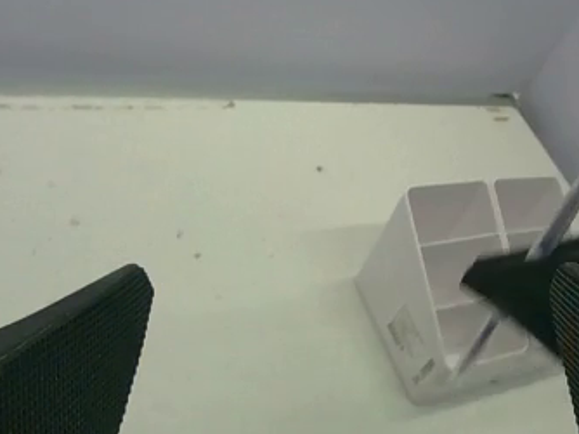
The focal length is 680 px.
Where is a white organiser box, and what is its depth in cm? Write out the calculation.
Position in the image: (413, 304)
Opposite edges: (456, 183), (473, 395)
Span in pixels = sqrt((473 - 456)^2 + (395 - 183)^2) = 213 px
Actual span: about 19.8 cm
Distance = focal length * actual span / span in pixels = 680 * 19.8 / 213 = 63.2 cm
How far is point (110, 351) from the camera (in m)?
0.131
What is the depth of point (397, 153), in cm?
82.7
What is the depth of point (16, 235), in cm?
55.8
